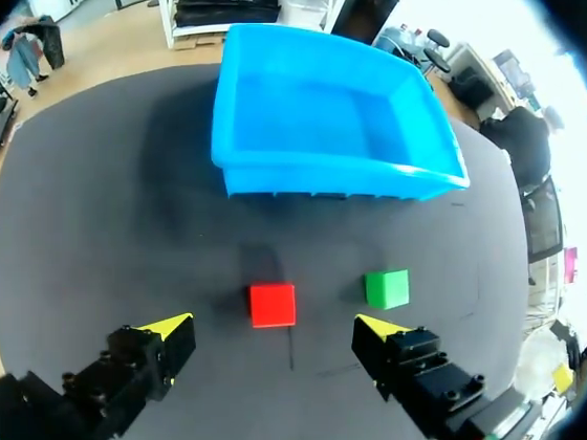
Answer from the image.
The side of the image the small red cube at (274, 300) must move toward to reach the green cube at (387, 287) is the right.
Considering only the image's vertical axis, the way the green cube at (387, 287) lies from the blue plastic box at (320, 112) is down.
Toward the small red cube at (274, 300), the blue plastic box at (320, 112) must move in the image in this vertical direction: down.
